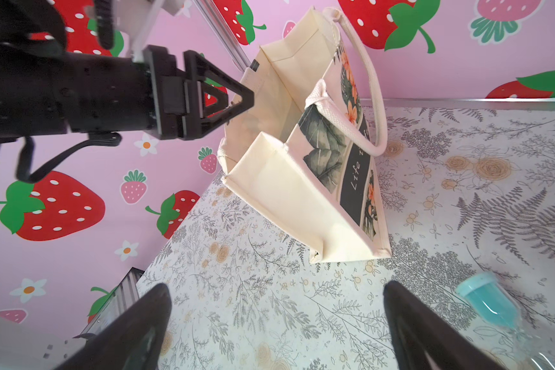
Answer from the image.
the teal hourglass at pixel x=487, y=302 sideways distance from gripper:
226 mm right
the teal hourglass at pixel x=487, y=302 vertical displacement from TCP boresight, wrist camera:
131 mm down
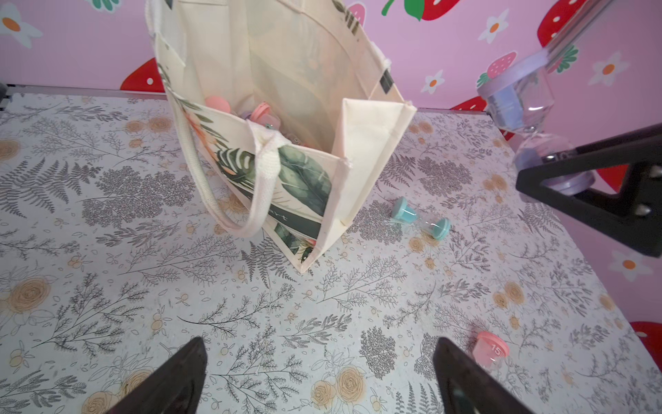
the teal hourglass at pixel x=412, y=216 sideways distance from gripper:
166 mm right
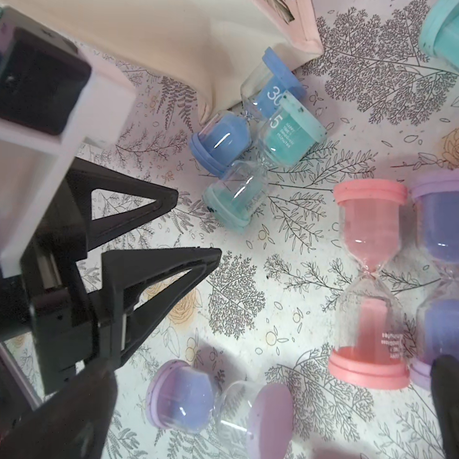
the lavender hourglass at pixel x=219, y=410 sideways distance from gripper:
35 mm left
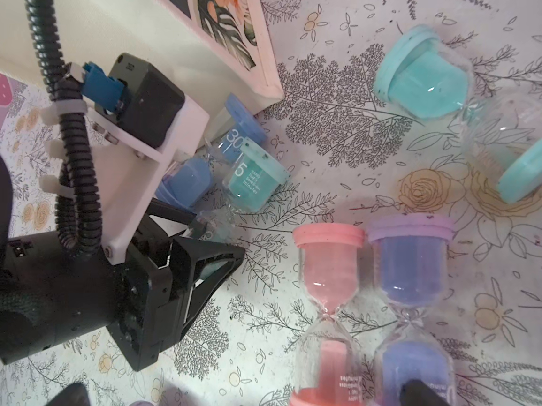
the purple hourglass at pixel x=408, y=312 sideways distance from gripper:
89 mm right
